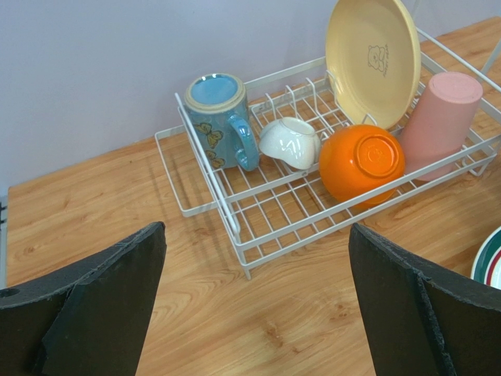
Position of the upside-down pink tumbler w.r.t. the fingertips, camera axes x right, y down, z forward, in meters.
0.219, -0.111, 0.252
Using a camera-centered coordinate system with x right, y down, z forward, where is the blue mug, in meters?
-0.048, -0.092, 0.450
